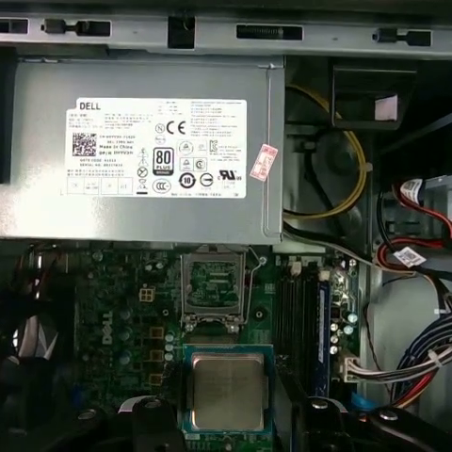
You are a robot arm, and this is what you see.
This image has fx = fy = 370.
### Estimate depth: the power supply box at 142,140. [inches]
6.3 in

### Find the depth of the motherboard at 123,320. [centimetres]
29.8 cm

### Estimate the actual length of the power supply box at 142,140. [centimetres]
11.6 cm

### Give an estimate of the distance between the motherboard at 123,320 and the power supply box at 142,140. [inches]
7.2 in

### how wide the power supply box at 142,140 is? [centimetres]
7.9 cm

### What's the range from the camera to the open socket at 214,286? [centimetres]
30.0 cm

